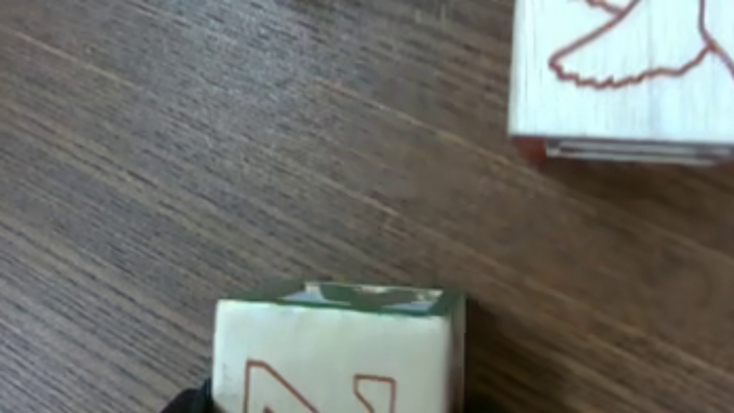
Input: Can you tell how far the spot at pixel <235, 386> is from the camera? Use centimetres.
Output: 8.7
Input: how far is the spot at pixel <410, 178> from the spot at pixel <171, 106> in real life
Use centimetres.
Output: 4.6
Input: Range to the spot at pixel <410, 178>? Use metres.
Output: 0.111
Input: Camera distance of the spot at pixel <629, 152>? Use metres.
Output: 0.088
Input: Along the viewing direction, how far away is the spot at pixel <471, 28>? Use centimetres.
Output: 10.8
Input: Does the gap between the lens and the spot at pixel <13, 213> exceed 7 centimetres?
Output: yep
